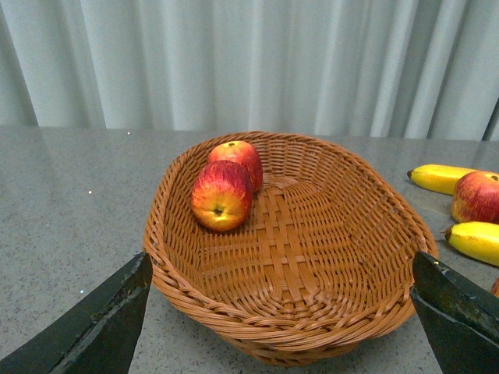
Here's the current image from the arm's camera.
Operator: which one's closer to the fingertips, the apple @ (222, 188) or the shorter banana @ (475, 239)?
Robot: The apple.
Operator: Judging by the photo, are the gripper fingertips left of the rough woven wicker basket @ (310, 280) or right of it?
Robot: Left.
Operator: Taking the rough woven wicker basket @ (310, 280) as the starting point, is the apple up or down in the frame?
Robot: Up.
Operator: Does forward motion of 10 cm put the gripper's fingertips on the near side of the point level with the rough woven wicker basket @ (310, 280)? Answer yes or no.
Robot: Yes.
